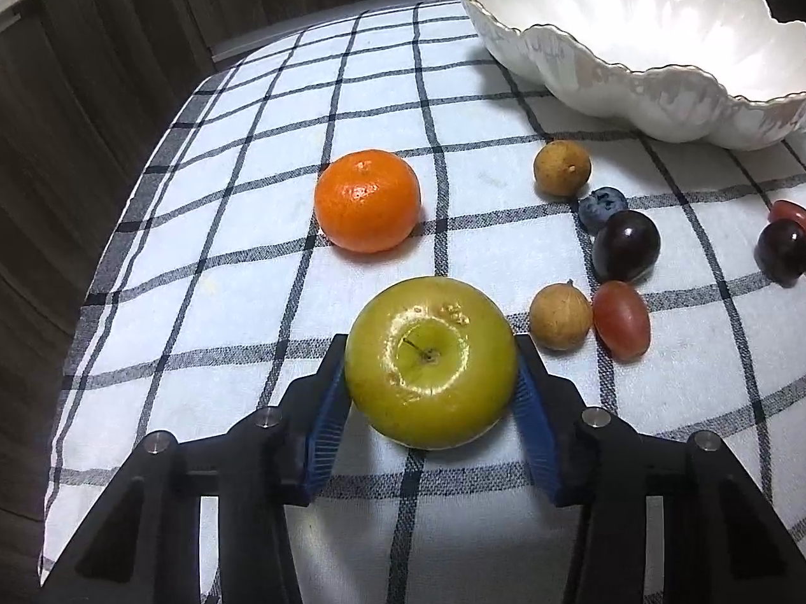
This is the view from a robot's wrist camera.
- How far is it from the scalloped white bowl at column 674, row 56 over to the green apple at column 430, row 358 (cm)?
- 31.1 centimetres
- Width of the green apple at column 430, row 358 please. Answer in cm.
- 4.4 centimetres
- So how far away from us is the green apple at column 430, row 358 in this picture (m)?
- 0.090 metres
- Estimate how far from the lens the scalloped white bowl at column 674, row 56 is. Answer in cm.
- 24.7 centimetres
